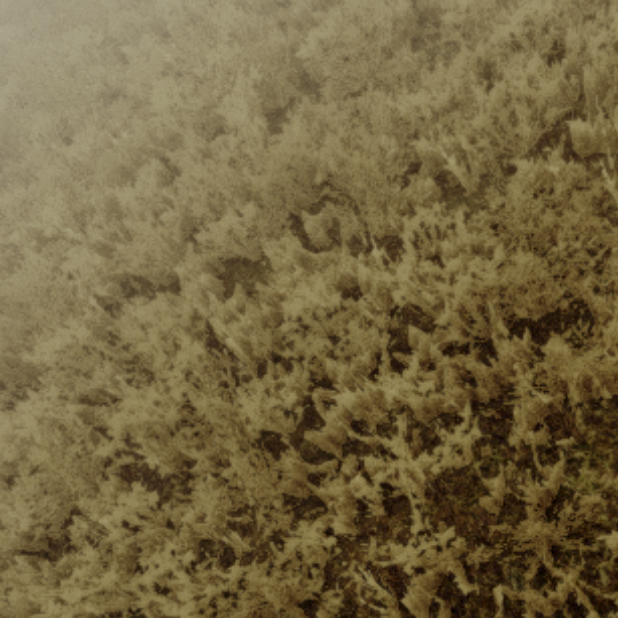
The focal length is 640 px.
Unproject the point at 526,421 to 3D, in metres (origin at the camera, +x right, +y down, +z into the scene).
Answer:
(1.32, 0.69, 3.83)

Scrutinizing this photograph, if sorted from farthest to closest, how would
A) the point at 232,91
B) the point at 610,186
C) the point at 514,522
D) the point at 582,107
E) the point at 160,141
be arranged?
the point at 160,141 > the point at 232,91 > the point at 582,107 > the point at 610,186 > the point at 514,522

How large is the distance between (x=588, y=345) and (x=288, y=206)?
2879 millimetres

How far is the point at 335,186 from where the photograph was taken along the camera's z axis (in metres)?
5.64

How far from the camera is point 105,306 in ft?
21.5

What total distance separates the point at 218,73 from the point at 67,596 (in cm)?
520

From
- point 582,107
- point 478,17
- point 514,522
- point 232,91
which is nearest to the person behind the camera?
point 514,522

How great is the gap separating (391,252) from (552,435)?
2.01m

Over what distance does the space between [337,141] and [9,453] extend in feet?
12.4

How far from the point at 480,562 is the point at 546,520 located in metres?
0.45

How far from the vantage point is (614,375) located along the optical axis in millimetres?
3626

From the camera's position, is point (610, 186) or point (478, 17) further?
point (478, 17)

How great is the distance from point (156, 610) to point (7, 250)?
4941 mm

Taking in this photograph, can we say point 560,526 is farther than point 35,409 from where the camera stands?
No

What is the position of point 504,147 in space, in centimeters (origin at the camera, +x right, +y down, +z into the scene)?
(156, -125, 527)

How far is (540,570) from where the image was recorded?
3439mm

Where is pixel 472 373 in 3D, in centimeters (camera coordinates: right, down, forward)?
(109, 44, 424)

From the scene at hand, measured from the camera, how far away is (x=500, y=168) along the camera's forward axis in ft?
17.0

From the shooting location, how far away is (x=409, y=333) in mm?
4399

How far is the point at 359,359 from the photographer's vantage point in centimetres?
447

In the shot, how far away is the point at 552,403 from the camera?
3.77 meters

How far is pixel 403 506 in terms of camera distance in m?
4.00

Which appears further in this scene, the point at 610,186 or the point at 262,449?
the point at 262,449
